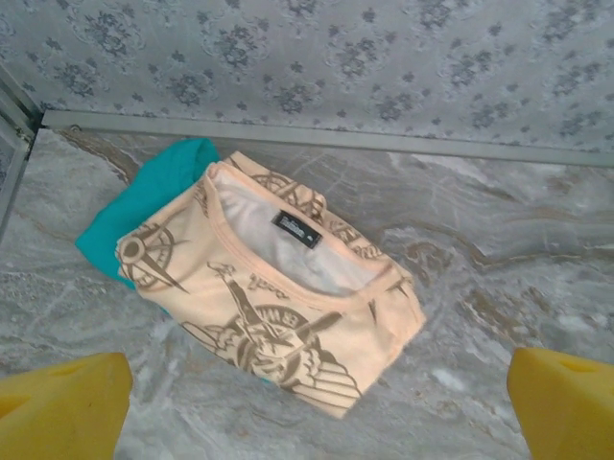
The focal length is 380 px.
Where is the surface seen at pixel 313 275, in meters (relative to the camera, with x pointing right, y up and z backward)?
(0.001, -0.038, -0.315)

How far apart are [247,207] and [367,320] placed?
0.146 m

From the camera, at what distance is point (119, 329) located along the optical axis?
0.341 metres

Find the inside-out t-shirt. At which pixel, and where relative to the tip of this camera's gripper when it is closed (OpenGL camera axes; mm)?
(273, 307), offset (-31, -25, -203)

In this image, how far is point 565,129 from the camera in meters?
0.463

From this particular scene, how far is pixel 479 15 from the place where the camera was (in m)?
0.322

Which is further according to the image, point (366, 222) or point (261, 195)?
point (366, 222)

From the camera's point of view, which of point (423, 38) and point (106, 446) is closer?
point (106, 446)

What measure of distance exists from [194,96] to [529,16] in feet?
1.097

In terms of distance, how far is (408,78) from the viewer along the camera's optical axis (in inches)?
15.29

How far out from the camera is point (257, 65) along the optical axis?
375 mm

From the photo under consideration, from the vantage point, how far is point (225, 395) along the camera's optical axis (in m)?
0.331

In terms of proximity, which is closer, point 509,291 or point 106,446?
point 106,446

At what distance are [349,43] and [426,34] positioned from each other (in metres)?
0.070

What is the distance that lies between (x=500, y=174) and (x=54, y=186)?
0.499m

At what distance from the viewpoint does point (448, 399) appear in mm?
350

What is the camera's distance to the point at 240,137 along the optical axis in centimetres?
42.9

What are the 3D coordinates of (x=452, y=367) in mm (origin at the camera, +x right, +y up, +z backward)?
(136, -132, -361)
